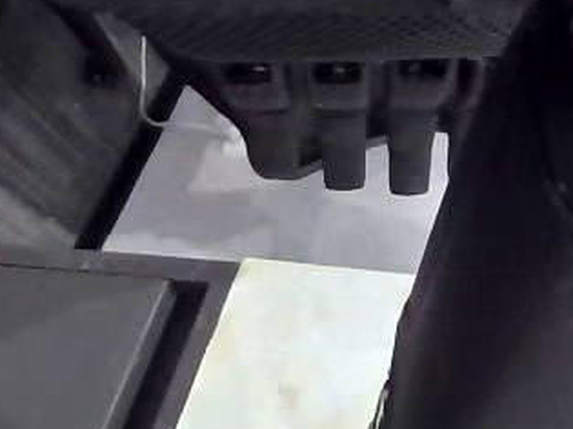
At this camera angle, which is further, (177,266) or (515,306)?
(177,266)

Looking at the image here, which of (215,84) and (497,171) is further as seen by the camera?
(215,84)

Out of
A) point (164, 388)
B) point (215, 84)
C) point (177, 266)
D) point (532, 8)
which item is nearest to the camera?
point (532, 8)

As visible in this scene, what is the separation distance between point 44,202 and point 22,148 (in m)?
0.096

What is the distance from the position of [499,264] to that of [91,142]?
1.146 m

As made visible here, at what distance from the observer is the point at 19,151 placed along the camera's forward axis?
993mm

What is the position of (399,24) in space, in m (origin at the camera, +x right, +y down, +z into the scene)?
(0.014, -0.025, 0.070)

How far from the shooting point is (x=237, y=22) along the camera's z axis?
7.8 centimetres

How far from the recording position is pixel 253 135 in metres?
0.131

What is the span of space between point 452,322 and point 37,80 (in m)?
1.065

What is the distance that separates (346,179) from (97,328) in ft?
0.828

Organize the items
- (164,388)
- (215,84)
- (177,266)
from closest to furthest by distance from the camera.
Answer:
(215,84) < (164,388) < (177,266)

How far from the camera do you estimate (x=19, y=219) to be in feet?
3.271

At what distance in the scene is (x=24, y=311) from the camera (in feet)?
1.255

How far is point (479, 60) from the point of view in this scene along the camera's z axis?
0.293ft

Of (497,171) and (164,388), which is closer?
(497,171)

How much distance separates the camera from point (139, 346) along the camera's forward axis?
13.36 inches

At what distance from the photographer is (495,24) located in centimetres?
6.5

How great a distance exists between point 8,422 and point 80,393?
0.132ft

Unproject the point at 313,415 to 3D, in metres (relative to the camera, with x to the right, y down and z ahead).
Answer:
(0.014, 0.102, 0.282)

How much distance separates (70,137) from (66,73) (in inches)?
4.26

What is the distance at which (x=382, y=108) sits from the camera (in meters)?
0.119

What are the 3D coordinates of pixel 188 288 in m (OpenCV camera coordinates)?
(-0.057, 0.045, 0.358)
